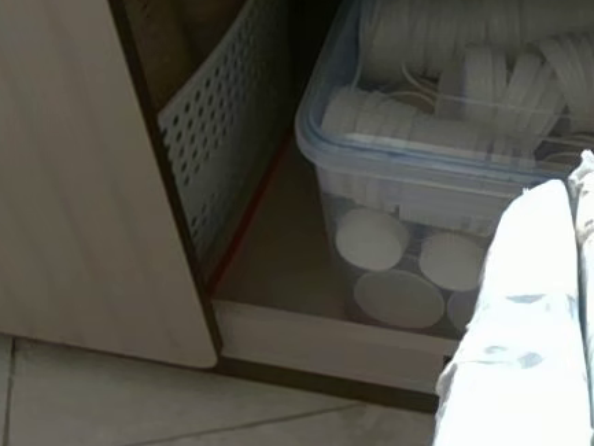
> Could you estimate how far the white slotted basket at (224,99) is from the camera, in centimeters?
81.7 centimeters
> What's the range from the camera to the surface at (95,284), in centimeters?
78.4 centimeters
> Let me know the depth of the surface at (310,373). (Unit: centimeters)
88.5 centimeters
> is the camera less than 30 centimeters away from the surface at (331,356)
no
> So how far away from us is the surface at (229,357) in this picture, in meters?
0.895 meters
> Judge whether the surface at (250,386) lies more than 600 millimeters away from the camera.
yes
